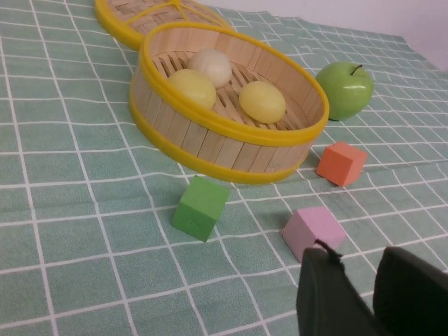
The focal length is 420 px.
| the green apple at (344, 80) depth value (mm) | 540 |
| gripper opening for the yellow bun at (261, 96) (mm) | 54 |
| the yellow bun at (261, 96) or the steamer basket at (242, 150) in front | steamer basket |
